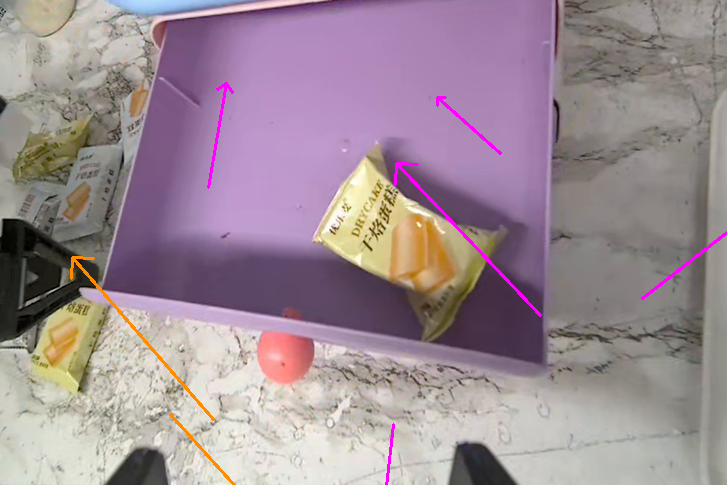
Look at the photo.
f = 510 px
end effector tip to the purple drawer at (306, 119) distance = 8 inches
